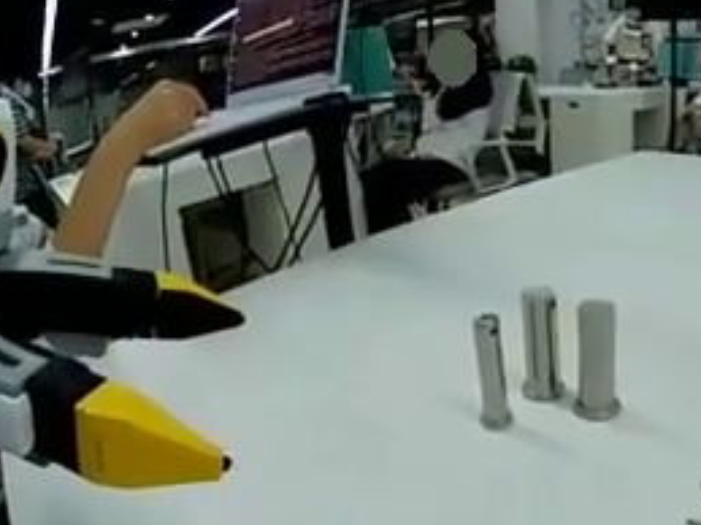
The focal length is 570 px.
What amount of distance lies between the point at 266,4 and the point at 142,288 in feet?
2.25

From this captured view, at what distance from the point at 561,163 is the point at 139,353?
3.47 meters

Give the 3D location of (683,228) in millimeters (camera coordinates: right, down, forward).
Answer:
(371, -43, 568)

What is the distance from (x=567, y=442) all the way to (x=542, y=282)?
0.23 m

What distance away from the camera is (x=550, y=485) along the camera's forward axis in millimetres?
242

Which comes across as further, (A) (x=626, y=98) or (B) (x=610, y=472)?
(A) (x=626, y=98)

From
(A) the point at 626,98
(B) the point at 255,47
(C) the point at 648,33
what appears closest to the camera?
(B) the point at 255,47

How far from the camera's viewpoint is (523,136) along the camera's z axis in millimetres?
3677

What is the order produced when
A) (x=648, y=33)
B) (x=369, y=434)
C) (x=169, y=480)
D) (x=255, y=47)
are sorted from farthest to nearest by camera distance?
1. (x=648, y=33)
2. (x=255, y=47)
3. (x=369, y=434)
4. (x=169, y=480)

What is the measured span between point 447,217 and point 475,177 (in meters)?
1.89

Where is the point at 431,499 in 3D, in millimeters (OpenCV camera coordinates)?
(33, 111, 253)

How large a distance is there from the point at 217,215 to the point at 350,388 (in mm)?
2367

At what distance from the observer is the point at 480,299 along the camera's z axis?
1.539ft

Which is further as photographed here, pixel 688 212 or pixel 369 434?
pixel 688 212

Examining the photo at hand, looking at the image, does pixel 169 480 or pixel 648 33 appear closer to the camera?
pixel 169 480

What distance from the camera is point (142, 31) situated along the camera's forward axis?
553.4 centimetres

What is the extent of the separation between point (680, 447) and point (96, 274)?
29.5cm

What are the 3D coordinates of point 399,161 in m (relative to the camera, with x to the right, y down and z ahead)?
(0.204, -0.446, 2.520)

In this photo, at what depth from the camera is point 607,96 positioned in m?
3.21

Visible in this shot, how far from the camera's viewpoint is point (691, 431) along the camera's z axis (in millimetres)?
249

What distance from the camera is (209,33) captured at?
212.50 inches

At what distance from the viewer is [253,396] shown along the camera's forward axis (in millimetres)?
382

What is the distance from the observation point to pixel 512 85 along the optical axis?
304.0 cm
